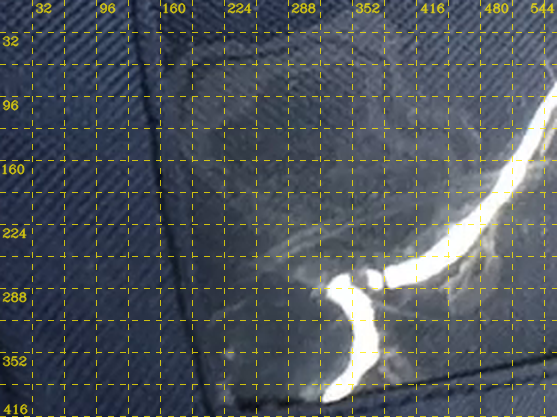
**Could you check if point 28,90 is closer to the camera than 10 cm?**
yes

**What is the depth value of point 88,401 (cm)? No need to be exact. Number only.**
7

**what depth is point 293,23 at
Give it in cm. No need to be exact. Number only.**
8

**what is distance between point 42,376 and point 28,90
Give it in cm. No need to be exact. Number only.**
3

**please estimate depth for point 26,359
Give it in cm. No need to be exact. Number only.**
7

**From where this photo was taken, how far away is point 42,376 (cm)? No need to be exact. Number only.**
7

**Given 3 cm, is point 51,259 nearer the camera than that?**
no

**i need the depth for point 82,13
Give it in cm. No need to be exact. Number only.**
7

